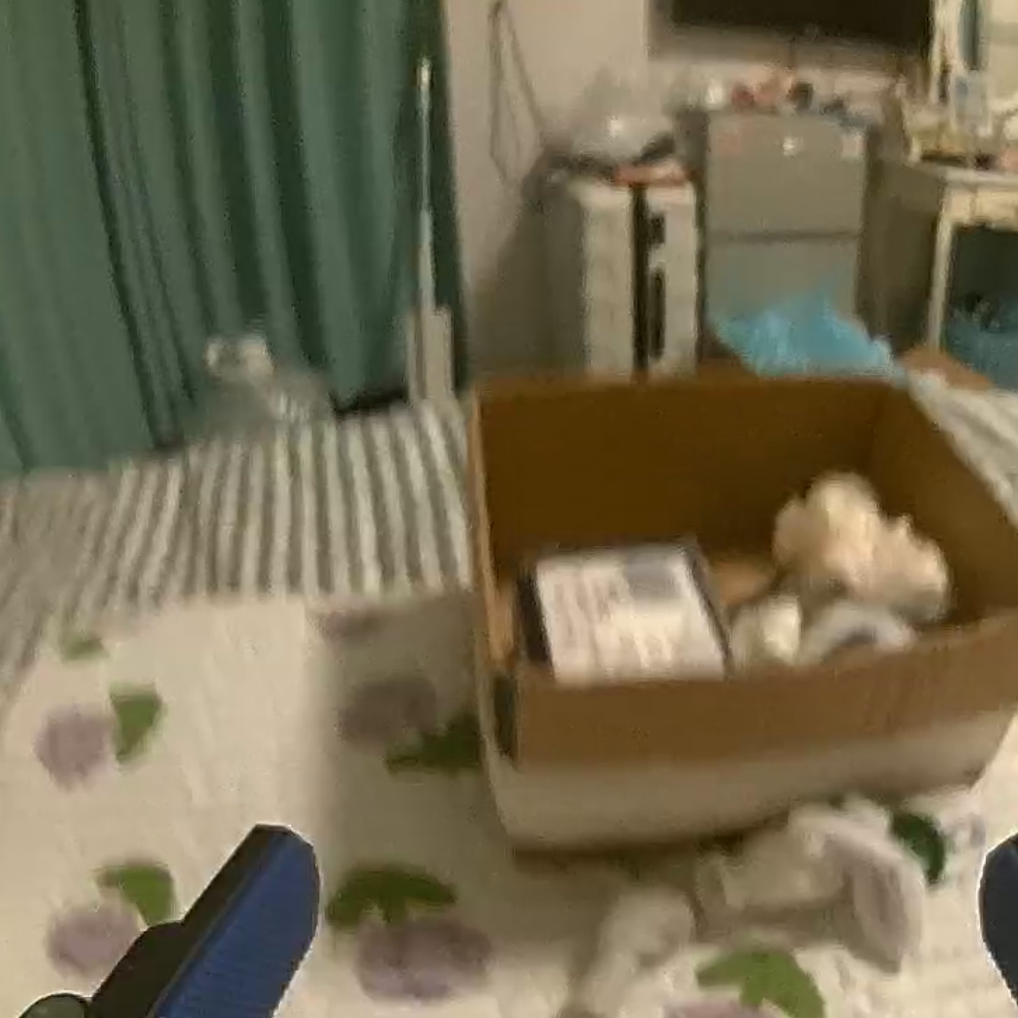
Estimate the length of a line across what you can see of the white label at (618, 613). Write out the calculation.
Actual size ≈ 7.0 cm
Edges: (540, 618), (712, 608)
Size in the image = √((712 − 540)² + (618 − 608)²) = 172 px
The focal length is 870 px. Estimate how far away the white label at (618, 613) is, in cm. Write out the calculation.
Depth = focal length × actual size ÷ size in the image = 870 × 7.0 ÷ 172 = 35.4 cm
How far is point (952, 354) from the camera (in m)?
2.070
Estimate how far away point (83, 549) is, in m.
0.474
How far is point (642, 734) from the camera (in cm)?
27.1
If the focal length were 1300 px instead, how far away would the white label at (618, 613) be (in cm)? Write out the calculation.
Depth = focal length × actual size ÷ size in the image = 1300 × 7.0 ÷ 172 = 52.9 cm
